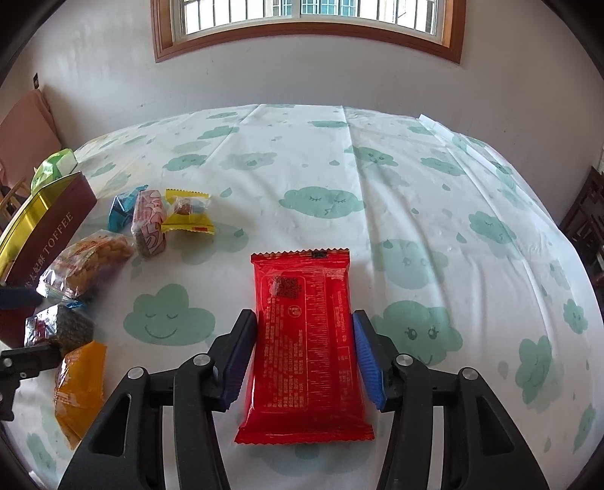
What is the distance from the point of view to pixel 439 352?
11.2 cm

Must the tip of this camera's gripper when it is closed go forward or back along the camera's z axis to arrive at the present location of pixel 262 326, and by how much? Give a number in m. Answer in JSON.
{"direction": "back", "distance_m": 0.019}

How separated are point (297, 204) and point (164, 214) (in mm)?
109

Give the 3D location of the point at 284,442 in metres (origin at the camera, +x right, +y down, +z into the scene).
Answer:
(-0.008, 0.080, 0.076)

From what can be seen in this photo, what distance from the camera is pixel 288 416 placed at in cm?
8.4

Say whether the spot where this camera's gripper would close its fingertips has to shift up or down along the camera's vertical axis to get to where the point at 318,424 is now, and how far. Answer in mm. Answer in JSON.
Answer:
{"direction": "down", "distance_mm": 37}

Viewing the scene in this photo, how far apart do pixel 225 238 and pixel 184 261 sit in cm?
3.6

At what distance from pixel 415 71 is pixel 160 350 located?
1228mm

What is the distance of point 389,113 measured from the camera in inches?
35.59

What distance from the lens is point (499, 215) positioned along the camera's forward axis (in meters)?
0.198

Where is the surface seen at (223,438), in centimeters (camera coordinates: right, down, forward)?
(-3.9, 9.1, 8.4)

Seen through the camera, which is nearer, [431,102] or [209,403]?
[209,403]

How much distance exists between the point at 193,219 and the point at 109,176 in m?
0.270

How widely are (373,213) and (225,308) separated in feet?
0.450

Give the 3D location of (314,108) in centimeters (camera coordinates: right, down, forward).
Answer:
(2.3, -29.5, 39.9)

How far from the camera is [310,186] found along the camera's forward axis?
211mm

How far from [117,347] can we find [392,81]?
3.958 feet

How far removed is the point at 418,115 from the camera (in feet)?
2.878

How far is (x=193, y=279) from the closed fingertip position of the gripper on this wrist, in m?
0.080

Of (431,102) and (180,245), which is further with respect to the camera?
(431,102)

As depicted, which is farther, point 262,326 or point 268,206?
point 268,206

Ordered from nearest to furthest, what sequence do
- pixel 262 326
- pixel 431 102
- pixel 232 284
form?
pixel 262 326 < pixel 232 284 < pixel 431 102

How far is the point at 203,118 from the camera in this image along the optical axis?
0.387m

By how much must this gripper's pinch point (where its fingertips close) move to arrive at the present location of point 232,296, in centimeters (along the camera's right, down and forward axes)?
(-4.5, -1.1, 0.9)

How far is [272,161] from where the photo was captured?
9.60 inches

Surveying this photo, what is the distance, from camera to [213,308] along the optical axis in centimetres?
13.2

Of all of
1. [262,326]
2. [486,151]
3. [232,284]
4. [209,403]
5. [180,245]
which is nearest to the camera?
[209,403]
